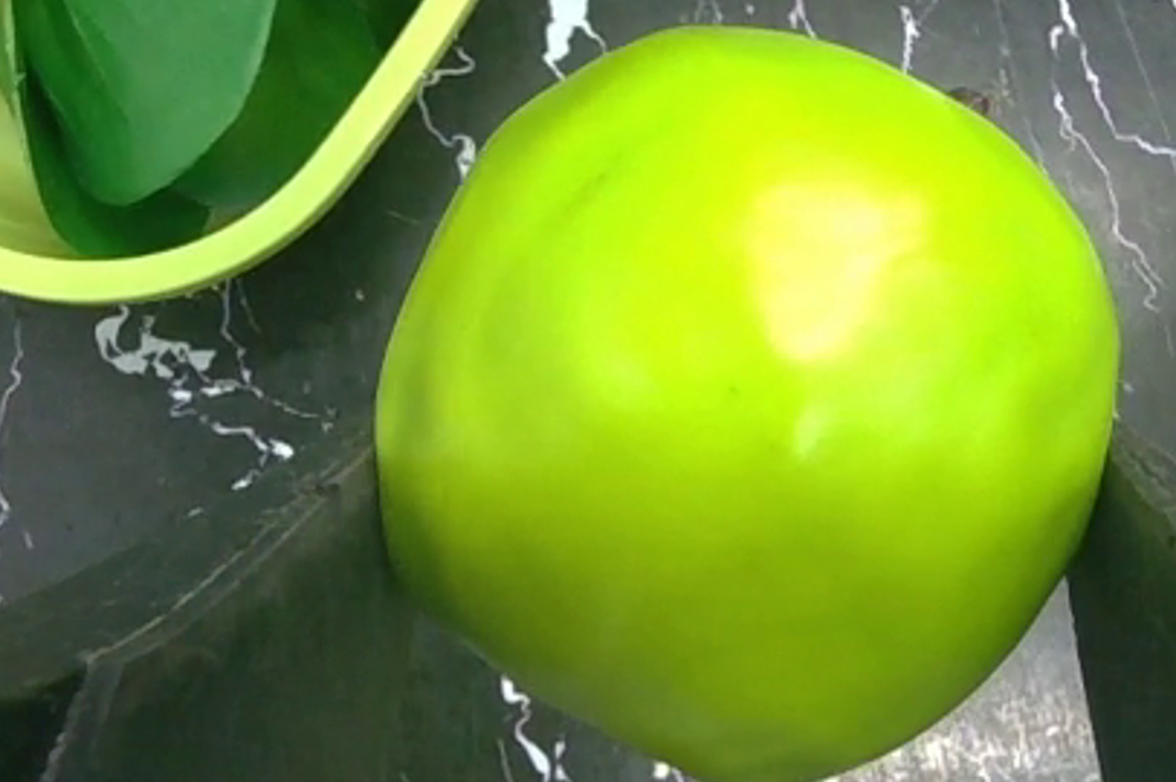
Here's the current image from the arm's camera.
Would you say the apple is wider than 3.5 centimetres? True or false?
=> True
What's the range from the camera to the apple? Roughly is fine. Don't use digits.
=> Eleven centimetres
